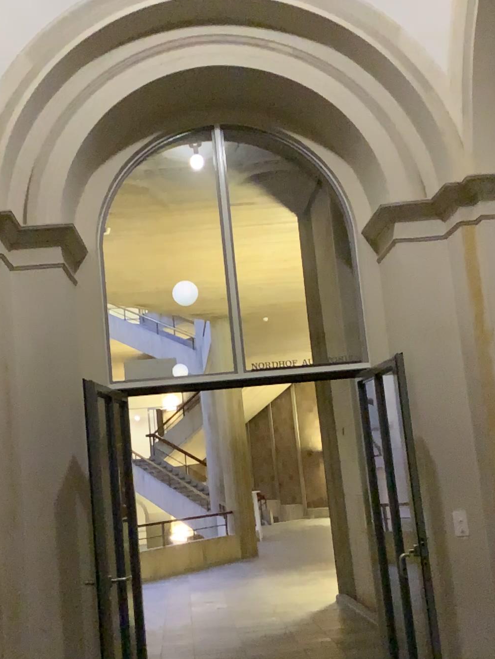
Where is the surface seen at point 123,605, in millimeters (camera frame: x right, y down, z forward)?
(-712, 1592, 4463)

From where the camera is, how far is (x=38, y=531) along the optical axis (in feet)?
14.3

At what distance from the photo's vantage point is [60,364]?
4848 mm

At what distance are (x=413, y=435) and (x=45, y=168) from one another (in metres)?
2.73

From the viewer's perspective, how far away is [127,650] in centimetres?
442

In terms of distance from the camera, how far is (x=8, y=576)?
164 inches

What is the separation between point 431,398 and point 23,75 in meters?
3.09

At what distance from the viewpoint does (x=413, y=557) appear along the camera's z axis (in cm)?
450

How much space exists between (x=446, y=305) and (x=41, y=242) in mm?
2488

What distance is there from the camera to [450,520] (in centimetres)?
471

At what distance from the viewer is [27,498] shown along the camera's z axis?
436 centimetres

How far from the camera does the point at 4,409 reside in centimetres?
444

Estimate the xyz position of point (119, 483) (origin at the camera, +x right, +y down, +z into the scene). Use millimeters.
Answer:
(-764, 925, 4681)

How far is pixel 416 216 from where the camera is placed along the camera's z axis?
4911mm

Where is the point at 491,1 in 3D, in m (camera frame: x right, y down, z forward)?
(1.35, -1.82, 4.51)
